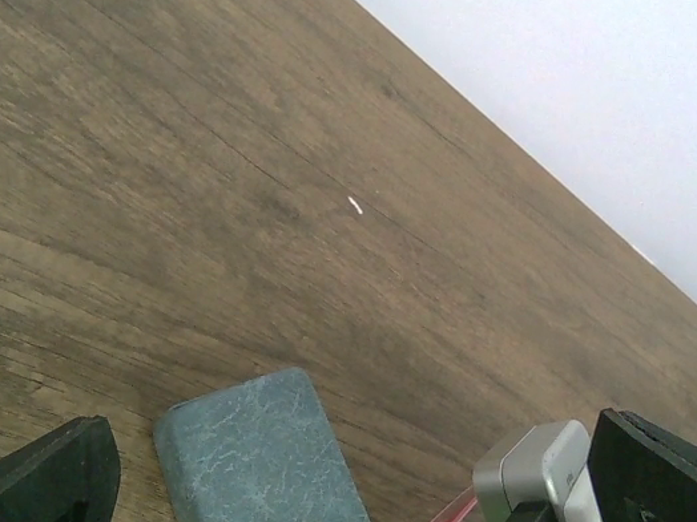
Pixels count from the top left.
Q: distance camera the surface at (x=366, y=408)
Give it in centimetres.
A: Approx. 28.6 centimetres
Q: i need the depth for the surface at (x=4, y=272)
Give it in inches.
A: Approx. 8.2 inches
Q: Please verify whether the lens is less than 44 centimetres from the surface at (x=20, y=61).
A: Yep
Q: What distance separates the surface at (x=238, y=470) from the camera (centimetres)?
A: Approx. 19.5 centimetres
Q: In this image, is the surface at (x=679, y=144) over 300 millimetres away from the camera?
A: Yep
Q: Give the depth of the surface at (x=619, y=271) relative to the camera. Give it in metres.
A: Approx. 0.574 metres
